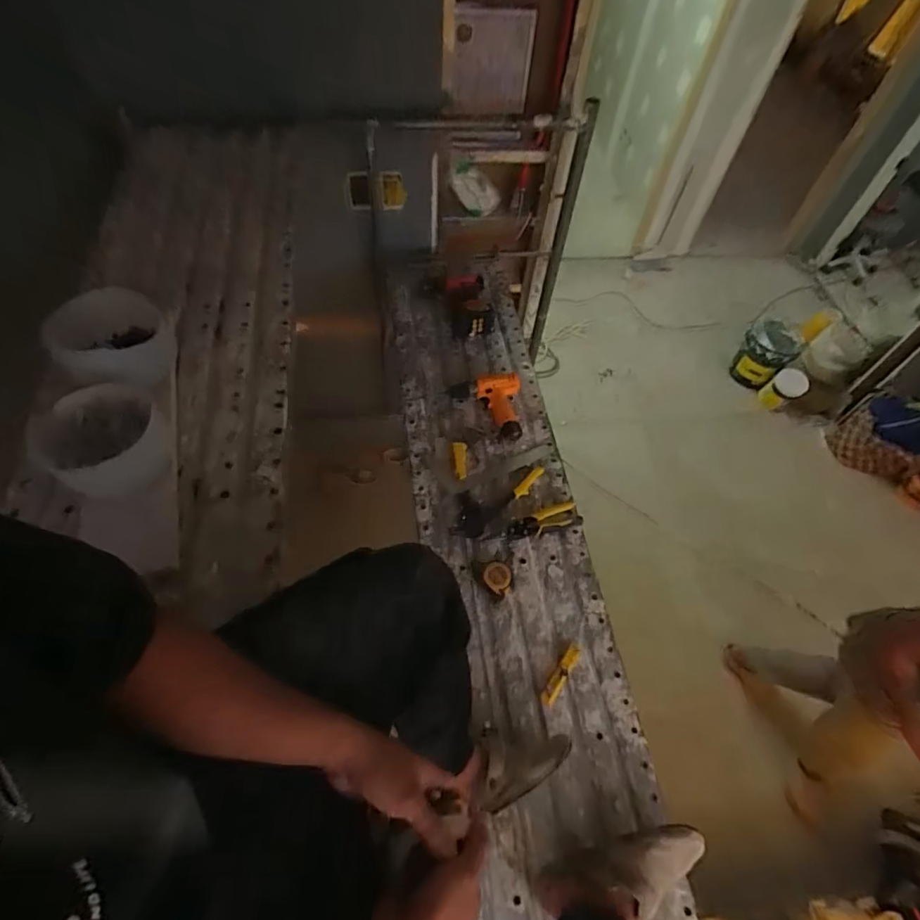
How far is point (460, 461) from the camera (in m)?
1.280
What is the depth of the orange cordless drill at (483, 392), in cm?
136.4
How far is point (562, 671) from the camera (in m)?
1.024
